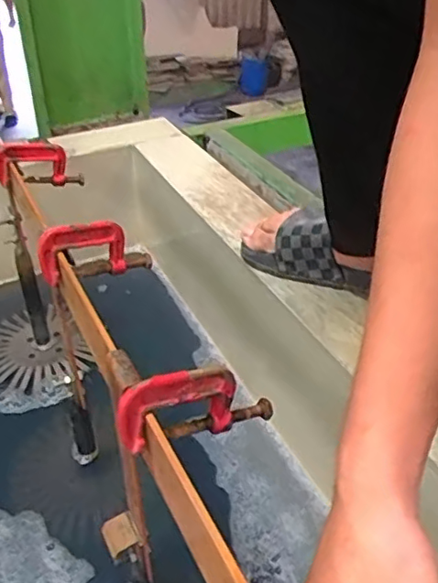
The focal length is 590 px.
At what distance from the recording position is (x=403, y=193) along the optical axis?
12.02 inches

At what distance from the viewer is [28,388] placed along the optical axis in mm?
890

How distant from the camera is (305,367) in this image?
0.954 m

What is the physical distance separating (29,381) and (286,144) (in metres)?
0.675

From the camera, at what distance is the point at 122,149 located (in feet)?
3.574

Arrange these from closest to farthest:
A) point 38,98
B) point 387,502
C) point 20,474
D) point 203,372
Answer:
1. point 387,502
2. point 203,372
3. point 20,474
4. point 38,98

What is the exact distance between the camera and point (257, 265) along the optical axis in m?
0.744

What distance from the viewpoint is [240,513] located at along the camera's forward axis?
726mm

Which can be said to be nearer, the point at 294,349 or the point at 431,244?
the point at 431,244

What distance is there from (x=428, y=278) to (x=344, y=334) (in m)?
0.356

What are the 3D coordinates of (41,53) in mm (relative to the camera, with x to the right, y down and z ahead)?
(-416, -559, 1353)

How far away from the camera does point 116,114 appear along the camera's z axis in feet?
4.800

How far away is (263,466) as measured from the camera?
30.90 inches

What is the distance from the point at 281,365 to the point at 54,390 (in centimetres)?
35.1

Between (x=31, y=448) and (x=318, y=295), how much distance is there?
44.7 cm

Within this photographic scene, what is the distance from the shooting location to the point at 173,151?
1.087 m

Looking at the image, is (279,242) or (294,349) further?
(294,349)

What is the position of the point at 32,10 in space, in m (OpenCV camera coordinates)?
(-0.423, -0.638, 1.303)

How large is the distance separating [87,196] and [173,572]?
64.1 centimetres

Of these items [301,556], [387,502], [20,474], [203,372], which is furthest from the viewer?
[20,474]

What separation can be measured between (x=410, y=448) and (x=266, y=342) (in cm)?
63.9

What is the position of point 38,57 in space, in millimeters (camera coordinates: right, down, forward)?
(-425, -553, 1360)

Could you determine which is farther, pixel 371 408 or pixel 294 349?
pixel 294 349
